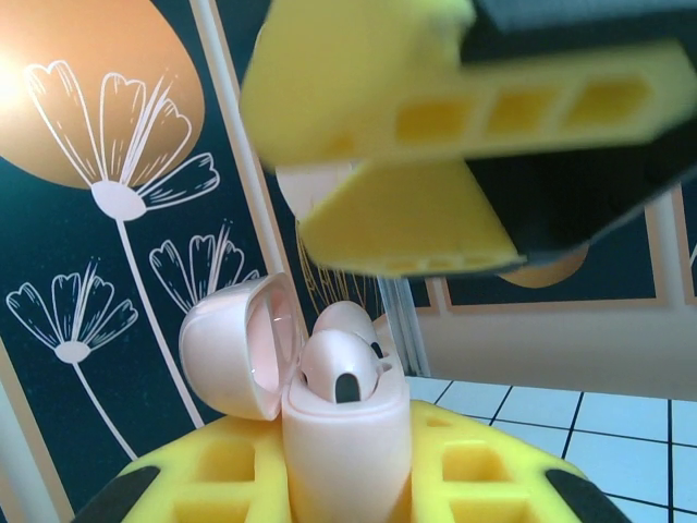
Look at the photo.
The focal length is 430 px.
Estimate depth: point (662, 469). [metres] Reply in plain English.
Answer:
Measured from the camera, point (662, 469) is 0.446 meters away.
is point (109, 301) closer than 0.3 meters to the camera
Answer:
nope
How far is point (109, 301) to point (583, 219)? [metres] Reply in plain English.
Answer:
Going straight from point (109, 301) to point (583, 219) covers 0.451 meters.
